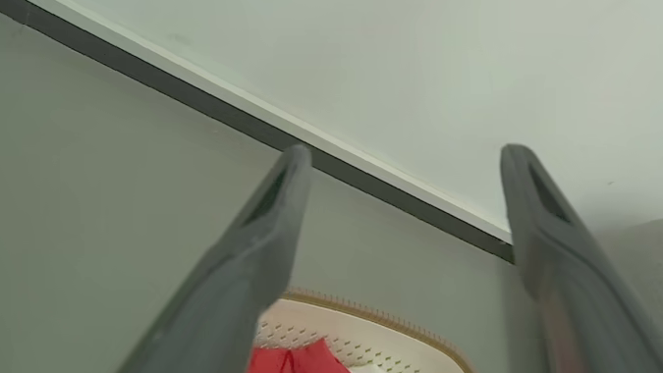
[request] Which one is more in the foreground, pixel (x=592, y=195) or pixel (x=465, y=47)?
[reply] Pixel (x=465, y=47)
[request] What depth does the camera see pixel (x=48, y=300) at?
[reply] 499 mm
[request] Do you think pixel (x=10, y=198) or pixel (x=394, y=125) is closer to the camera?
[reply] Pixel (x=10, y=198)
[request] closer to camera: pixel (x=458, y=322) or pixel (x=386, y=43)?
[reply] Pixel (x=386, y=43)
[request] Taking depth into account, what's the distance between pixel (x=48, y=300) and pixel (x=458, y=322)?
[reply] 535 mm
